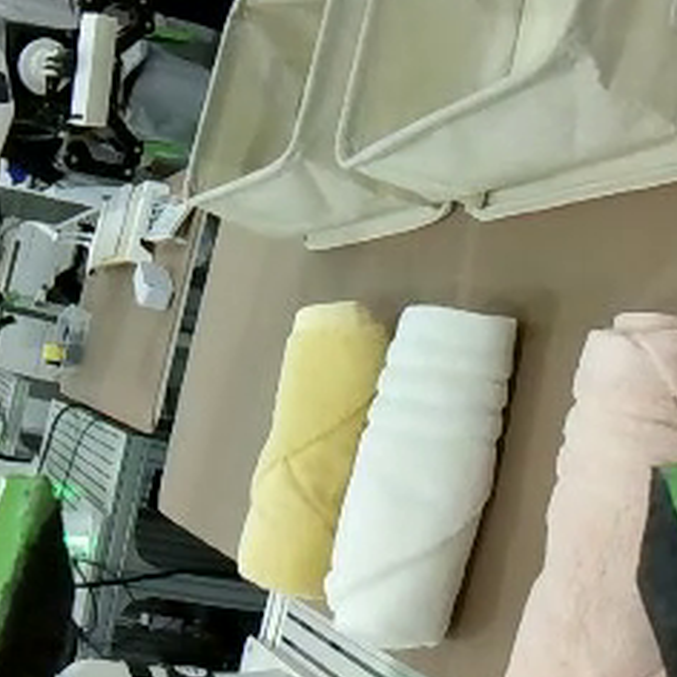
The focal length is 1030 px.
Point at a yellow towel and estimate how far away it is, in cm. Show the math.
Position in the image: (331, 354)
Edge pixels: (272, 590), (348, 302)
Apparent size = sqrt((348 - 272)^2 + (590 - 302)^2) = 298 px
Physical size ≈ 22.5 cm
Depth = focal length * physical size / apparent size = 1030 * 22.5 / 298 = 77.8 cm
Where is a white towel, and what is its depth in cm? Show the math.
Position in the image: (420, 483)
Edge pixels: (375, 643), (468, 314)
Apparent size = sqrt((468 - 375)^2 + (643 - 314)^2) = 342 px
Physical size ≈ 20.8 cm
Depth = focal length * physical size / apparent size = 1030 * 20.8 / 342 = 62.6 cm
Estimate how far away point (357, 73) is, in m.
0.72
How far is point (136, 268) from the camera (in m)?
2.38
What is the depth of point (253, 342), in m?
1.09
